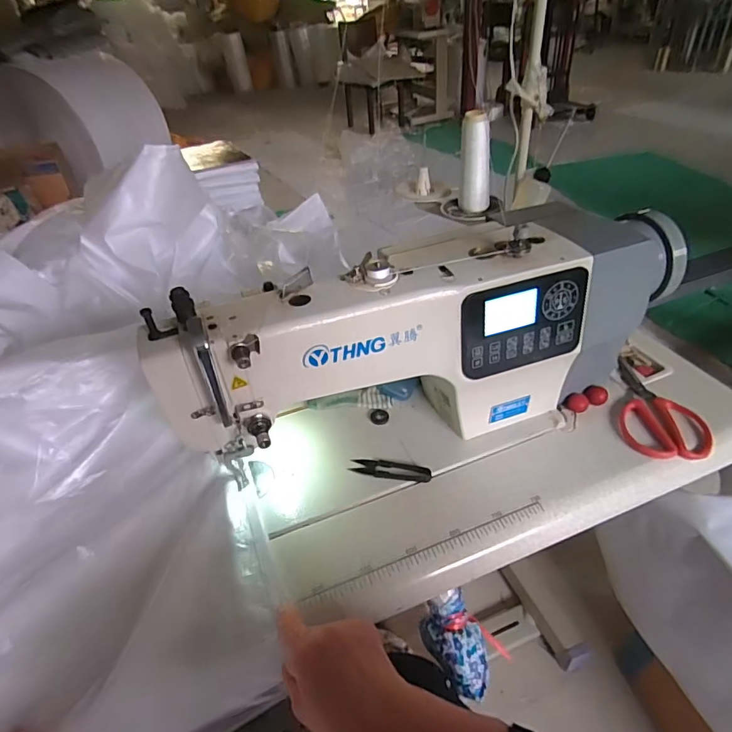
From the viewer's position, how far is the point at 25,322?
0.916 metres

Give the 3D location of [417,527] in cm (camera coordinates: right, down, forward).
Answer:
(5.6, 17.5, 51.9)

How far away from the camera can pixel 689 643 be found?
2.640 ft

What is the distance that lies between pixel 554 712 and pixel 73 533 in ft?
3.384

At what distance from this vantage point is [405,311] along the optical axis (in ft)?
1.529

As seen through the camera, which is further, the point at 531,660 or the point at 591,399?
the point at 531,660

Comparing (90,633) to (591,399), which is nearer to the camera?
(90,633)

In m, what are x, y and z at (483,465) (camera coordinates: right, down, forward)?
(0.142, 0.120, 0.577)

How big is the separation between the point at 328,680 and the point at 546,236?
485 millimetres

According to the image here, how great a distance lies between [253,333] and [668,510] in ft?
2.486

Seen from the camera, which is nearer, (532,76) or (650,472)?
(650,472)

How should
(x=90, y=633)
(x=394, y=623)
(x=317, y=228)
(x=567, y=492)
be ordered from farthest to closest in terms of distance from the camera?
(x=317, y=228) > (x=394, y=623) > (x=567, y=492) > (x=90, y=633)

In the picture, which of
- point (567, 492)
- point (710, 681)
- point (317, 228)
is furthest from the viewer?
point (317, 228)

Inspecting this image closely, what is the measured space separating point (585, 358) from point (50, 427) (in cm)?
66.6

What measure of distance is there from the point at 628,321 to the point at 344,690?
1.724ft

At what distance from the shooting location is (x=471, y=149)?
869 mm

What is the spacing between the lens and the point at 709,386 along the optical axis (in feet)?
2.097

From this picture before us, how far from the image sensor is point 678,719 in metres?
0.866

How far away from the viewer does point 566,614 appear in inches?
43.44

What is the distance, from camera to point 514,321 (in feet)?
1.673

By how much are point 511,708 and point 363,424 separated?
83.0cm

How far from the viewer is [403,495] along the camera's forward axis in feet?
1.801

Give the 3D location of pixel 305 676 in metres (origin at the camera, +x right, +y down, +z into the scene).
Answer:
(-0.047, 0.240, 0.369)
